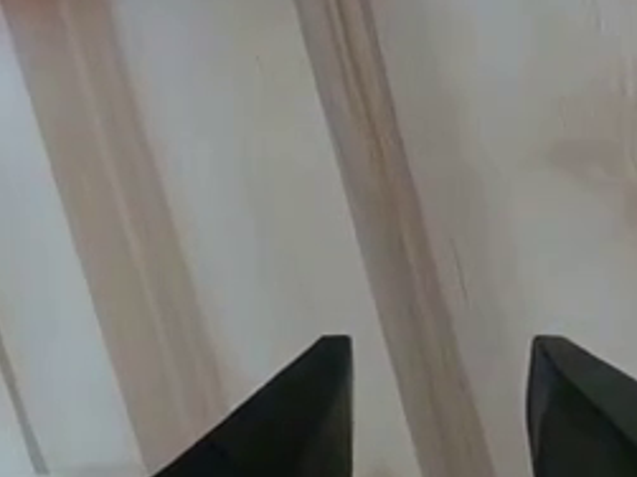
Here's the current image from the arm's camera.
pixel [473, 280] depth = 211 millimetres
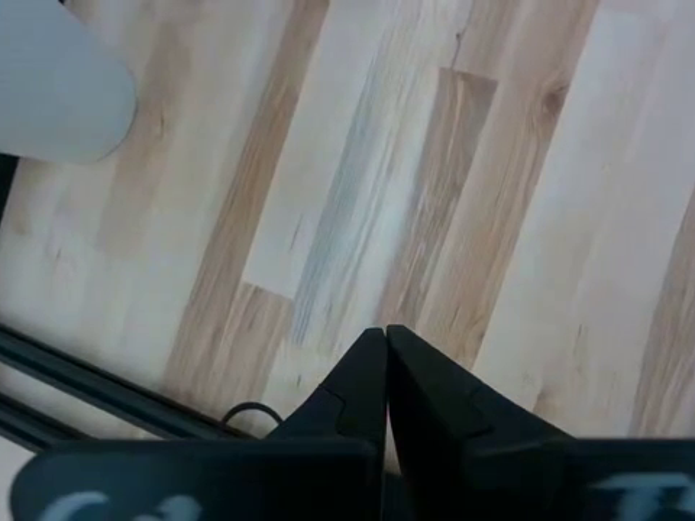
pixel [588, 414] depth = 293 millimetres
